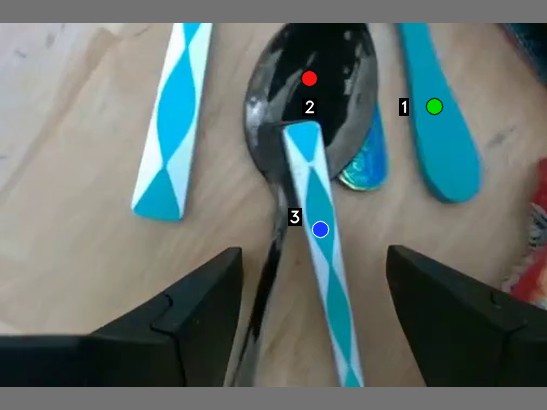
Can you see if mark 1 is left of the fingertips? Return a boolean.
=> false
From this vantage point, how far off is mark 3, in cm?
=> 10.2 centimeters.
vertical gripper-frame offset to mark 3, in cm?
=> 1.1 centimeters up in the tool frame.
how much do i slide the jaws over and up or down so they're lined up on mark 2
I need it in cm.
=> Correction is 0.1 centimeters to the left and 5.3 centimeters up.
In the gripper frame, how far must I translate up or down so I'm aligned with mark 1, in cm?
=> Target offset 4.4 centimeters up.
